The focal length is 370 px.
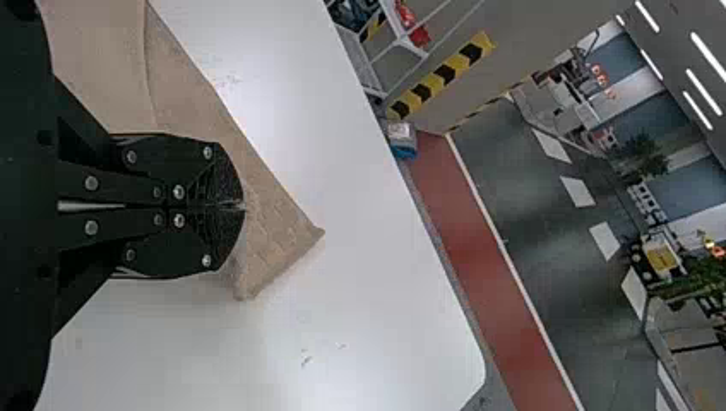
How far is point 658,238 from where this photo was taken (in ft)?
23.779

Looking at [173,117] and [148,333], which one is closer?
[148,333]

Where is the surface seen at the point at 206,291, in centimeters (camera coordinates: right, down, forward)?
(-15.1, 8.2, 34.4)

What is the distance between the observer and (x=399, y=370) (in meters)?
0.454

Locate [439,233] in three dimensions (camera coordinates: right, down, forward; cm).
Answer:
(46.4, 19.6, 244.6)

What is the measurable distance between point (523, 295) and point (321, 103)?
2808 millimetres

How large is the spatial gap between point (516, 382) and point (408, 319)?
2.150 m

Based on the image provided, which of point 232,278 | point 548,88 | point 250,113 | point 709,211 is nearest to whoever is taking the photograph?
point 232,278

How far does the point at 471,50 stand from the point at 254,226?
2.112 m

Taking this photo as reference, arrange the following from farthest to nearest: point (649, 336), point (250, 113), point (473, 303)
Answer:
point (649, 336), point (473, 303), point (250, 113)

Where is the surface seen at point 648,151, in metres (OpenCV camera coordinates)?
(9.062, -1.699, 11.941)

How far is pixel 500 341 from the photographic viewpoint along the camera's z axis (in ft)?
7.712

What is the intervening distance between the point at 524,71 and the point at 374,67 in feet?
3.426

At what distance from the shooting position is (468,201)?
9.989ft

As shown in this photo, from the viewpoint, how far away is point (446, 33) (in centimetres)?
220.2

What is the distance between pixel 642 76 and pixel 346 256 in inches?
551.90

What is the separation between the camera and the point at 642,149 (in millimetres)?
12000

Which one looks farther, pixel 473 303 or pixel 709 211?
pixel 709 211

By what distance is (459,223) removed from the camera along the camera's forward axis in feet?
8.962

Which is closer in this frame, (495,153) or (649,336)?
(495,153)

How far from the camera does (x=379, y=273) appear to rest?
1.683 ft

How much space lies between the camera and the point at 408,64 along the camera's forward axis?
2.380m

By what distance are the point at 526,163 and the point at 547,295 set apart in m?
2.211
